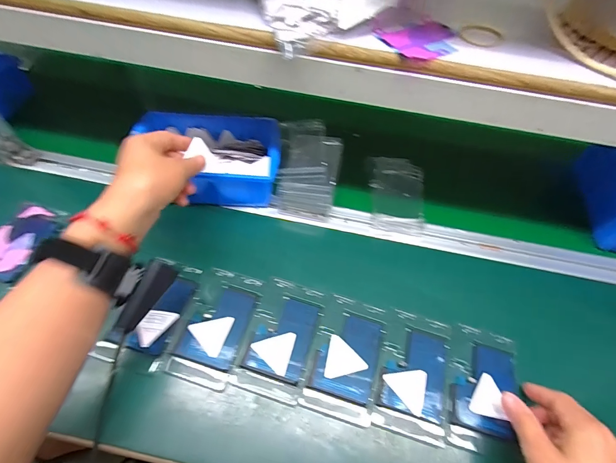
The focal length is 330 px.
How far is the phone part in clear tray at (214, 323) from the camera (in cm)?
37.7
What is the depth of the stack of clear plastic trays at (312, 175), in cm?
50.1
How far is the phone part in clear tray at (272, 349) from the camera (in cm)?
36.7
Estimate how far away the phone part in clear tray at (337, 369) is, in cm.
36.2
